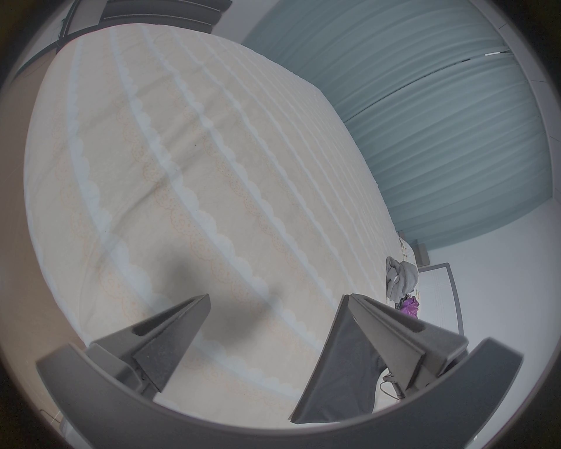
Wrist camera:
Between the point at (150, 198) and the point at (296, 327), what's closest to the camera?
point at (150, 198)
How far into the scene is the point at (322, 234), counting from the camera? (in inches) Just the number.
10.4
Give me the range from the camera to the point at (262, 343). (in inches) Just the number.
5.2
I want to know how far the point at (205, 128) is from the camera. (in inches) Just the number.
6.3
How far away from the viewer does the point at (226, 314) sit? (in inches) Just the number.
4.8
